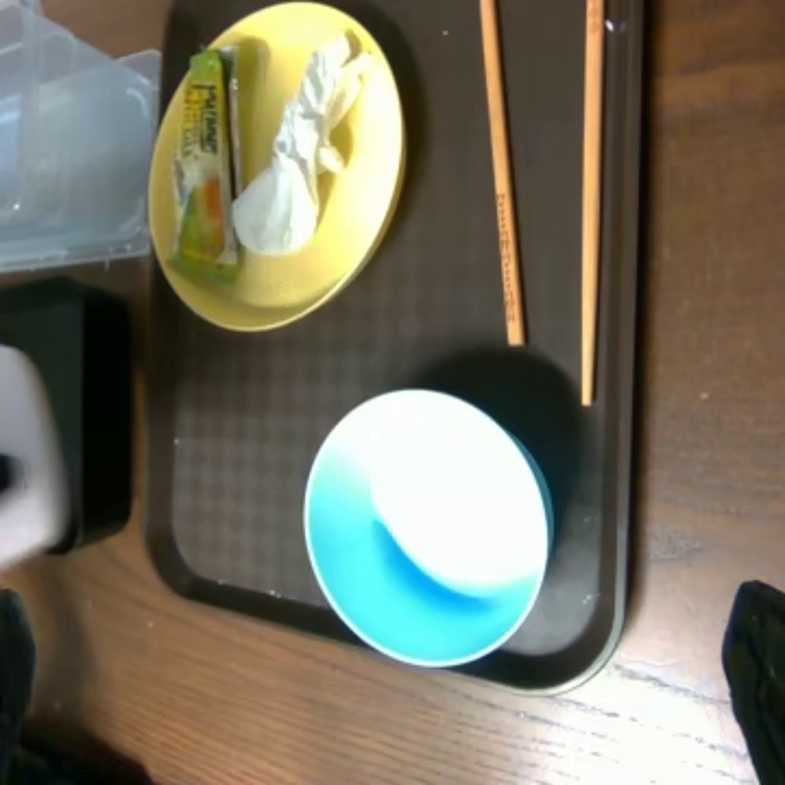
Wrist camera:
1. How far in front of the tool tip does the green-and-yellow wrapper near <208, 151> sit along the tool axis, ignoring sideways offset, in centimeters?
37.1 centimeters more.
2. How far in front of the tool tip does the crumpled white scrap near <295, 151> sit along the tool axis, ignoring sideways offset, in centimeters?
31.4 centimeters more.
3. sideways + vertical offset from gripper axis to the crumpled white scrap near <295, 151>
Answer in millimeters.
To center the crumpled white scrap near <295, 151> on the tool axis, the gripper moves 38 millimeters left and 31 millimeters up.
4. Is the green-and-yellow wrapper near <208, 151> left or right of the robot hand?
The green-and-yellow wrapper near <208, 151>? left.
